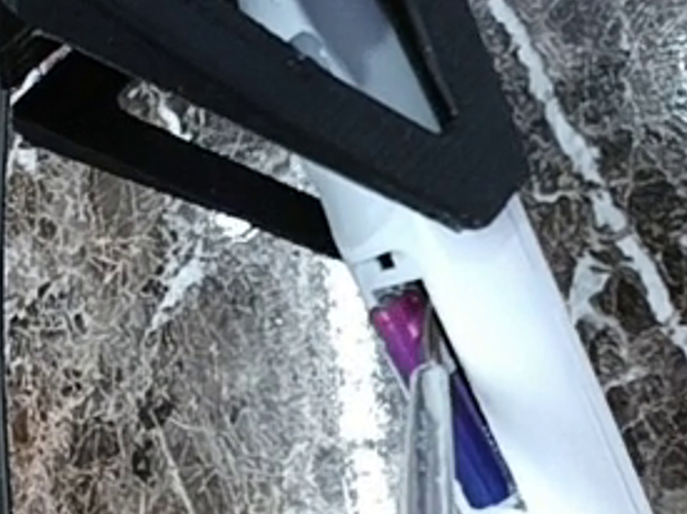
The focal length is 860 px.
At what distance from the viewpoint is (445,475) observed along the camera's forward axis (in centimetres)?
11.5

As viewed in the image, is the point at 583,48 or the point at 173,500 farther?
the point at 173,500

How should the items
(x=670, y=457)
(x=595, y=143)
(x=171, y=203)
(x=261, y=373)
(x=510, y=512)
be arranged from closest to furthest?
(x=510, y=512)
(x=670, y=457)
(x=595, y=143)
(x=261, y=373)
(x=171, y=203)

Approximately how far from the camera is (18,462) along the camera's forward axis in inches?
11.02

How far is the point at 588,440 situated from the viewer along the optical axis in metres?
0.135

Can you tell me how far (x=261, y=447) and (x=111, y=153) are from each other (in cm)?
11.1

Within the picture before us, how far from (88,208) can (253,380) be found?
0.299ft

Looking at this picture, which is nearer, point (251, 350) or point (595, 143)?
point (595, 143)

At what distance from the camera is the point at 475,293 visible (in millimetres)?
134

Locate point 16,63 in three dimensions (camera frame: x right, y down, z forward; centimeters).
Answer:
(-5.8, -3.3, 14.2)

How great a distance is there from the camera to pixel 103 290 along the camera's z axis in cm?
27.7

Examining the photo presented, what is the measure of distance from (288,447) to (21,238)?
0.440 ft

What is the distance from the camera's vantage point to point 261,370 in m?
0.245

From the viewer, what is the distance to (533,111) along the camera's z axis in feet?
0.741

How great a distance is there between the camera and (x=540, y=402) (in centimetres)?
13.4

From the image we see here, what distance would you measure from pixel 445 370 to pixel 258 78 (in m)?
0.060

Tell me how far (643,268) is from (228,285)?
12.1cm

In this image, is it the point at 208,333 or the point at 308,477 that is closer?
the point at 308,477

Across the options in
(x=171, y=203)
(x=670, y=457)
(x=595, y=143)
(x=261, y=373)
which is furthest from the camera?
(x=171, y=203)

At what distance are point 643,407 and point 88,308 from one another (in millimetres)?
178

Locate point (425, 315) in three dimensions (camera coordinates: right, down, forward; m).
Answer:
(0.014, 0.010, 0.147)

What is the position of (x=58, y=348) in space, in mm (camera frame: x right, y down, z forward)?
(-97, 32, 281)

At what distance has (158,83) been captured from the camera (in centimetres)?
11.2
